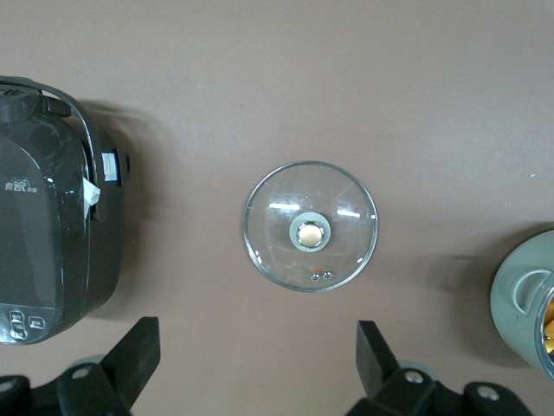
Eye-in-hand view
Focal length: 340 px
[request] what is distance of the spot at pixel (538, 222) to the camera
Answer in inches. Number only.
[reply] 23
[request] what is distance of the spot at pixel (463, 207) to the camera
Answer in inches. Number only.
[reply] 23
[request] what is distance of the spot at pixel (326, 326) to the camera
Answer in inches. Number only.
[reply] 25
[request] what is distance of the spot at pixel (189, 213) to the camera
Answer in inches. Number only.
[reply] 24
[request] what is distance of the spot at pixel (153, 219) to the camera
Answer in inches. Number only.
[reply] 25
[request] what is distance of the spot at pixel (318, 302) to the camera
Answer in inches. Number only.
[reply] 25
